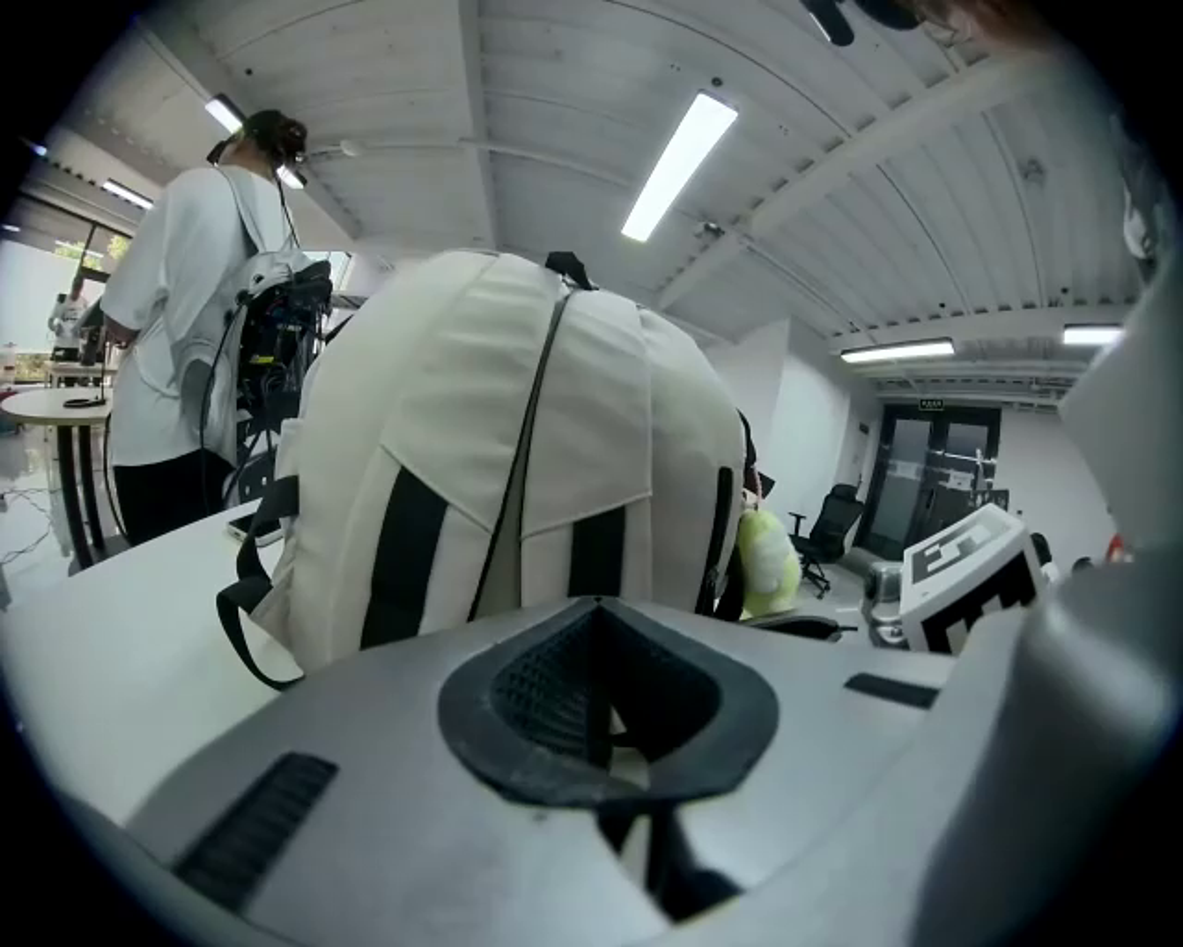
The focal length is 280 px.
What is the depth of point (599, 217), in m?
2.009
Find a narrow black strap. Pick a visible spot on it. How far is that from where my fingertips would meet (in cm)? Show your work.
Where the fingertips would meet: pixel (613, 594), depth ≈ 11.0 cm
Narrow black strap: pixel (597, 537), depth ≈ 13.0 cm
Forward = object depth - fingertip depth = 13.0 - 11.0 = 2.0 cm
Right of the fingertips ≈ -0.6 cm
Down from the fingertips ≈ -1.9 cm
Total distance = sqrt(forward^2 + right^2 + down^2) = sqrt(2.0^2 + (-0.6)^2 + (-1.9)^2) = 2.8 cm
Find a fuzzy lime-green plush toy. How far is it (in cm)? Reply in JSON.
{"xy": [769, 561], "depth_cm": 18.5}
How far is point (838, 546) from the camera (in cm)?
243.3
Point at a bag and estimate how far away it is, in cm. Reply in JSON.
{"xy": [507, 439], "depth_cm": 13.1}
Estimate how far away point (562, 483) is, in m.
0.133
